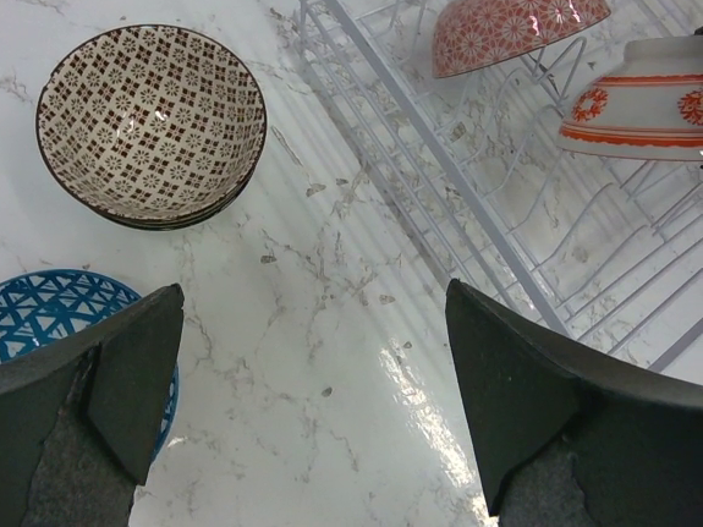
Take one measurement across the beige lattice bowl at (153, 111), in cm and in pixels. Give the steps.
True size ≈ 11.5 cm
Edges: (37, 125), (265, 125)
Apparent size = 265 - 37 = 228 px
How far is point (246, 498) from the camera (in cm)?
27.7
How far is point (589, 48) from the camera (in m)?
0.441
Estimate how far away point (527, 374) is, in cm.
9.0
